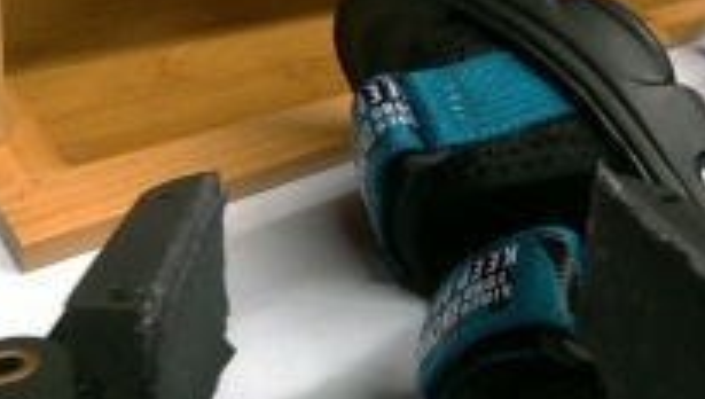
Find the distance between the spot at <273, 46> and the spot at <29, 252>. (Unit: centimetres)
Approx. 12.4 cm.
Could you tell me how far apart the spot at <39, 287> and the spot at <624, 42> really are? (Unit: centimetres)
Approx. 14.0 cm.
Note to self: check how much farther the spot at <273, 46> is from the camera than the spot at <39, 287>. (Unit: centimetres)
Approx. 9.2 cm.
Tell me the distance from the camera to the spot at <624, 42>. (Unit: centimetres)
Approx. 15.2 cm.
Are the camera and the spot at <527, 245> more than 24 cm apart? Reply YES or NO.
NO.
